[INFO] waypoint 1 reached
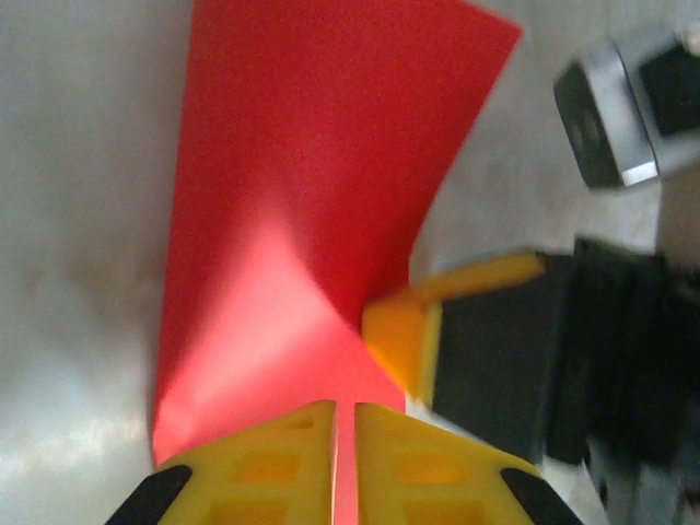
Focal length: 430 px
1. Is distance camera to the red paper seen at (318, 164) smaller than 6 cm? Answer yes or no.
No
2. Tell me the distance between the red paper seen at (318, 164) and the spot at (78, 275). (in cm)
7.3
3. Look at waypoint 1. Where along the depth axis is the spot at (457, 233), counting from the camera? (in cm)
18.0
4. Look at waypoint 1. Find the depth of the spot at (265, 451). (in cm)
7.1
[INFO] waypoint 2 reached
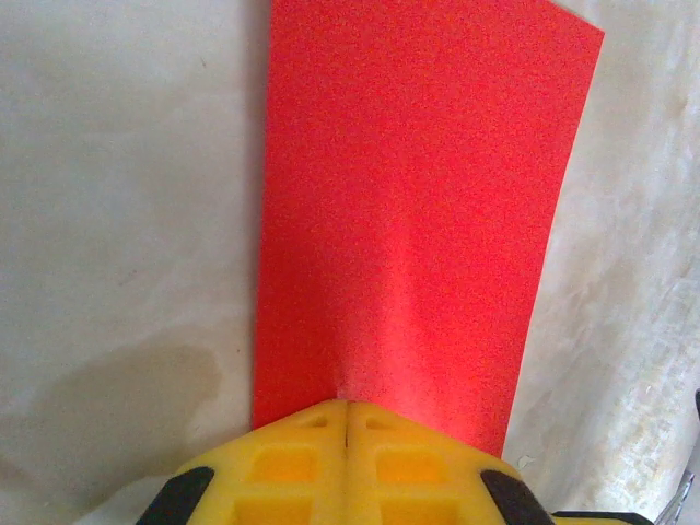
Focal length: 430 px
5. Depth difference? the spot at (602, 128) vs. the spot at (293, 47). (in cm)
7.0
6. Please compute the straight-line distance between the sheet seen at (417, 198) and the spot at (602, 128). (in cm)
8.5
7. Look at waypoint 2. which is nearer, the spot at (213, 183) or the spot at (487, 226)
spot at (213, 183)
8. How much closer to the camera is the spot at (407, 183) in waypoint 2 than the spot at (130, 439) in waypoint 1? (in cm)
3.0
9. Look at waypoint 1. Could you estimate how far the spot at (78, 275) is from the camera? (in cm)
10.2
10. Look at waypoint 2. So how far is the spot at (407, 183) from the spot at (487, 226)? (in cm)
3.3
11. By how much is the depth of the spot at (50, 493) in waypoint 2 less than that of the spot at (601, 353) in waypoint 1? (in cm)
6.1
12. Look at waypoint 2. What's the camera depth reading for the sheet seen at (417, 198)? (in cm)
8.9
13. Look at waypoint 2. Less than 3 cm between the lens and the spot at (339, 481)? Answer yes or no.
No
